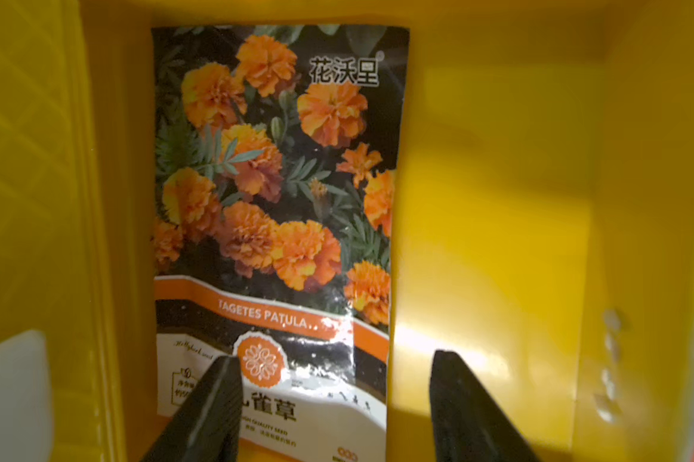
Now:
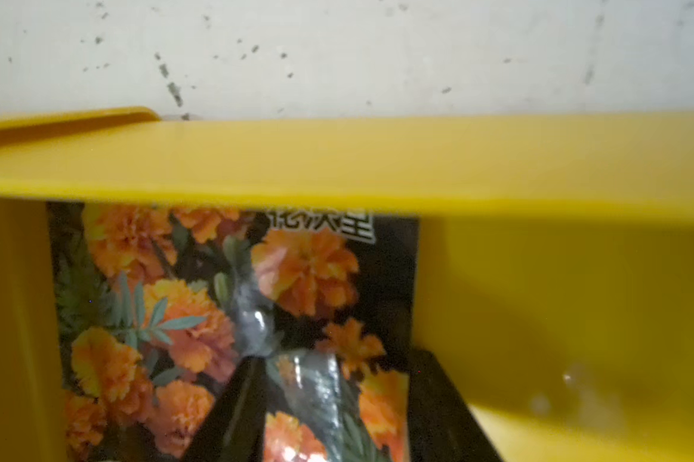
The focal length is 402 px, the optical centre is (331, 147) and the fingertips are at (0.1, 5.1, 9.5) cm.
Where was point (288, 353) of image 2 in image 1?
[318, 175]
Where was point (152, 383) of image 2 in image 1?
[221, 204]
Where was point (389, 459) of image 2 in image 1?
[382, 234]
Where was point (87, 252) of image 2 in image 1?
[182, 111]
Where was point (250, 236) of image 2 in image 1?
[297, 90]
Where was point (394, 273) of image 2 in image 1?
[389, 106]
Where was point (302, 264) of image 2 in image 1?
[330, 108]
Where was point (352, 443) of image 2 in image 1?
[358, 235]
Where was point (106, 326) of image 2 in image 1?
[191, 165]
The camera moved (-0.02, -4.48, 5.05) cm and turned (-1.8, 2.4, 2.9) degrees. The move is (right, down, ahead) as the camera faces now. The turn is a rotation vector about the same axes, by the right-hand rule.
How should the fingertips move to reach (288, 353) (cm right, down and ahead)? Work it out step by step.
In image 1: (318, 175)
Lens distortion: small
Without the rotation = (318, 175) rotated by (1.8, -2.4, -2.9) degrees = (302, 163)
Parallax in y = 163 - 353 = -190 px
Pixels from centre = 163 - 147 = 16 px
Depth = (focal length * move down - pixels from centre * move ahead) / parallax = (402 * (-4.48) - 16 * 5.05) / (-190) = (-1800.96 - 80.8) / (-190) = -1881.76 / (-190) = 9.9 cm
Right of the camera: about -1.1 cm
Down from the camera: about 4.7 cm
From the fingertips = (right, down, depth) - fingertips = (-1.1, 4.7, 9.9) - (0.1, 5.1, 9.5) = (-1.2, -0.4, 0.4) cm
Between the fingers? yes
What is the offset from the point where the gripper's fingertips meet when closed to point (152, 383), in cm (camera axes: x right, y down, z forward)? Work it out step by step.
In image 1: (221, 204)
Lens distortion: small
Without the rotation = (221, 204) rotated by (1.8, -2.4, -2.9) degrees = (206, 198)
Parallax in y = 198 - 383 = -185 px
Pixels from centre = 198 - 147 = 51 px
Depth = (focal length * move down - pixels from centre * move ahead) / parallax = (402 * (-4.48) - 51 * 5.05) / (-185) = (-1800.96 - 257.55) / (-185) = -2058.51 / (-185) = 11.1 cm
Right of the camera: about -5.0 cm
Down from the camera: about 6.1 cm
From the fingertips = (right, down, depth) - fingertips = (-5.0, 6.1, 11.1) - (0.1, 5.1, 9.5) = (-5.1, 1.0, 1.6) cm
Between the fingers? no
